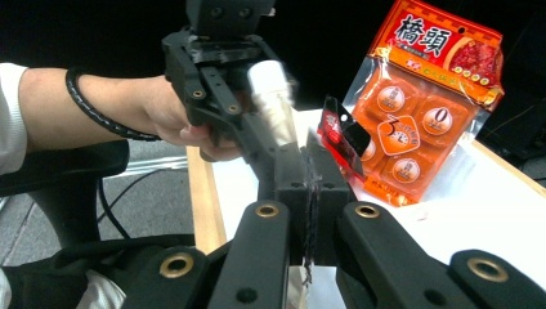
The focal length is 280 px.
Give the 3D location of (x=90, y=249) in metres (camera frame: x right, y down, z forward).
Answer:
(-0.242, 0.127, 0.370)

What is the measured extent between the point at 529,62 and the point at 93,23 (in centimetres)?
167.7

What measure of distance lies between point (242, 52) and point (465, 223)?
40.1cm

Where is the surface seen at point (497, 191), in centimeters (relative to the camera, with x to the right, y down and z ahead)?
(36.8, 6.1, 45.3)

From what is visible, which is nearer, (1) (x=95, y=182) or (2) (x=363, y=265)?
(2) (x=363, y=265)

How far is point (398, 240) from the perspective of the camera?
0.204ft

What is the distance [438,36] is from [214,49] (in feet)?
1.089

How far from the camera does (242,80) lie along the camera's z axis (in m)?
0.197

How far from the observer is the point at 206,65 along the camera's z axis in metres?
0.182

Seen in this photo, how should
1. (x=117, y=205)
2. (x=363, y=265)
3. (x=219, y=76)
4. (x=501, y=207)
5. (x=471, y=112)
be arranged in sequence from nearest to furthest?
(x=363, y=265), (x=219, y=76), (x=471, y=112), (x=501, y=207), (x=117, y=205)

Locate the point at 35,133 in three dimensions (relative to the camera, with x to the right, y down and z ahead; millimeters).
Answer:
(-292, -26, 343)

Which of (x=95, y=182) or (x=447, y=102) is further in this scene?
(x=95, y=182)

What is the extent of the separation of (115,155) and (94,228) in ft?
0.508

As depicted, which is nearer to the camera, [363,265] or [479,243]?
[363,265]

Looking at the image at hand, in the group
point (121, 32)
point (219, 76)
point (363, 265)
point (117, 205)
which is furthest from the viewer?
point (117, 205)

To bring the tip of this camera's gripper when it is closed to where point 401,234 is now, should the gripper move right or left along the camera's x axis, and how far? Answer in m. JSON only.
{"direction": "right", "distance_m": 0.021}

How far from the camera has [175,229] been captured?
1167mm

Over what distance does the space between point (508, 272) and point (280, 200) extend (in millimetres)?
52

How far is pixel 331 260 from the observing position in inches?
3.34

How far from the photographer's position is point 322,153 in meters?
0.110

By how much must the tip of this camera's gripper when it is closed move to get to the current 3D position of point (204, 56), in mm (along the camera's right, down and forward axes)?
(-53, -70, 69)

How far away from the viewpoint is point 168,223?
46.70 inches

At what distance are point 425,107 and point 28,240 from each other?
149.4cm

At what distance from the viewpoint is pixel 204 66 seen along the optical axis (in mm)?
181

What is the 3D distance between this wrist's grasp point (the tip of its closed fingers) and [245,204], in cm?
31.2

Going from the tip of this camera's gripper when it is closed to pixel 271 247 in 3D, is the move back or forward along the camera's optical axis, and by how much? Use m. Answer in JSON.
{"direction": "back", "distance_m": 0.053}

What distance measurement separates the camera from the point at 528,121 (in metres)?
1.321
